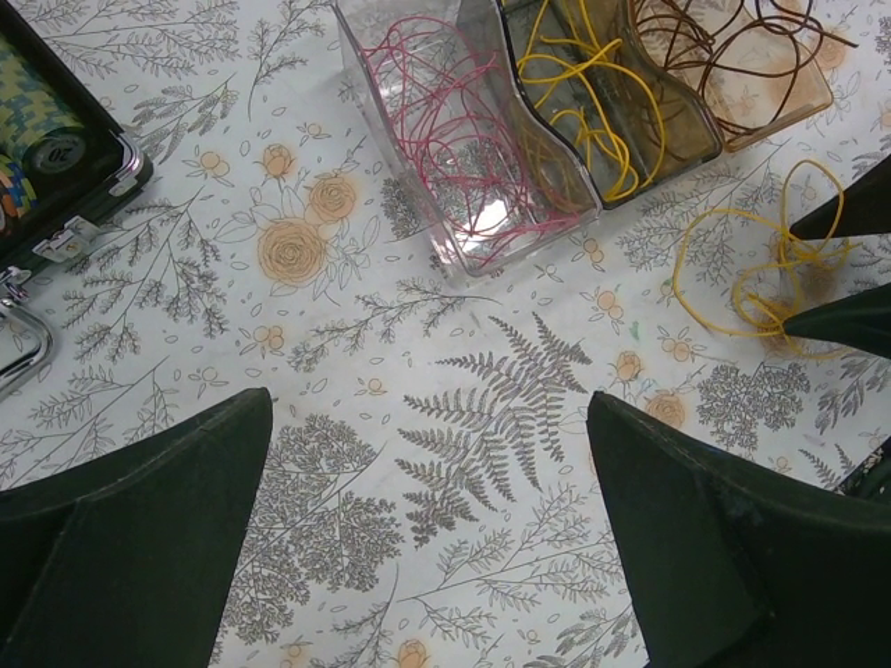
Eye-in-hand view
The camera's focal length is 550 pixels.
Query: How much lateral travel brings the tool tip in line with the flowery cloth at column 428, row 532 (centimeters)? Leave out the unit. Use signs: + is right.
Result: -0.3
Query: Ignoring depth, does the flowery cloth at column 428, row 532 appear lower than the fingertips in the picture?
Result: yes
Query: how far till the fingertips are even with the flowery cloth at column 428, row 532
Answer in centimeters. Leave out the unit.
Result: 3.7
